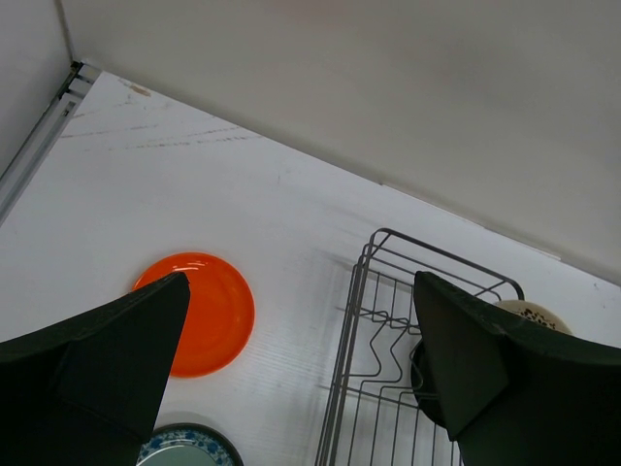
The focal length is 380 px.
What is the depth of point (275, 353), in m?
0.494
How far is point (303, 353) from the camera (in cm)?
50.7
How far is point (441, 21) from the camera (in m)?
0.409
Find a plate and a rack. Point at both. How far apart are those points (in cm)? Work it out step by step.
Plate: pixel (216, 332), depth ≈ 47.2 cm
Rack: pixel (375, 424), depth ≈ 50.6 cm
Difference in the image plane ≈ 24.3 cm
Depth difference = 50.6 − 47.2 = 3.4 cm
Total distance = √(difference in the image plane² + depth difference²) = √(24.3² + 3.4²) = 24.5 cm
